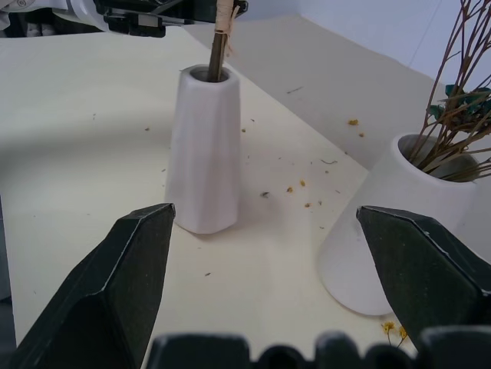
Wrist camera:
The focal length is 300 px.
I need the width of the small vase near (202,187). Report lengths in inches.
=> 2.3 in
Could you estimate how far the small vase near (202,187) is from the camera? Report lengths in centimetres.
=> 26.3 cm
